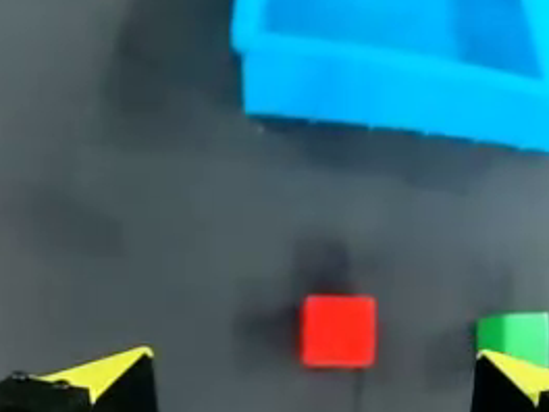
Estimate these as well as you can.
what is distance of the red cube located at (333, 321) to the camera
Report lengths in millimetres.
187 millimetres
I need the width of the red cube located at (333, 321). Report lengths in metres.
0.03 metres
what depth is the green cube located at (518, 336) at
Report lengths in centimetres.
20 centimetres
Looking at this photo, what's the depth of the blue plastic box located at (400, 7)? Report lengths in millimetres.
291 millimetres
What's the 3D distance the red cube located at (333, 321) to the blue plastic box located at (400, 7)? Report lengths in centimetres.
22 centimetres
